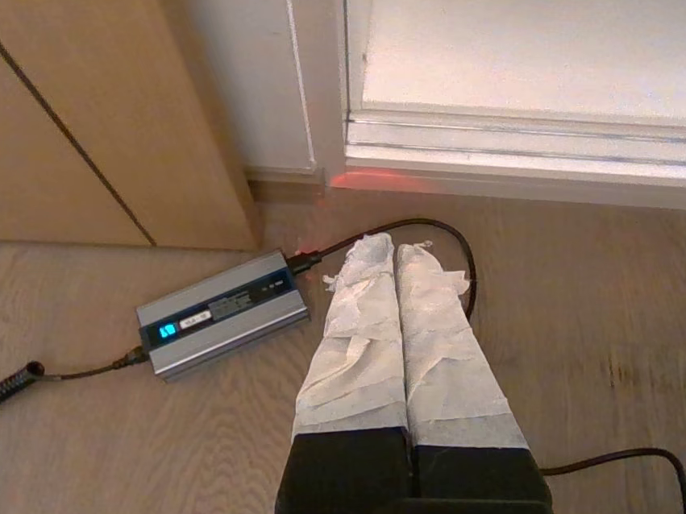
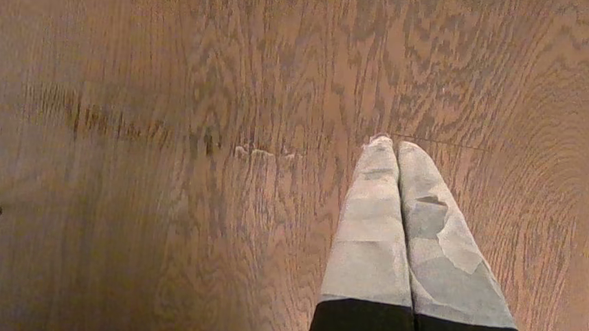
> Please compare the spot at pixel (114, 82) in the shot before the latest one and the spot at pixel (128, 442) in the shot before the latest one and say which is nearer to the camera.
the spot at pixel (114, 82) in the shot before the latest one
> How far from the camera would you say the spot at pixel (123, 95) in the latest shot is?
602 millimetres
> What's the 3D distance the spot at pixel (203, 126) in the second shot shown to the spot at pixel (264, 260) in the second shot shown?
193 millimetres
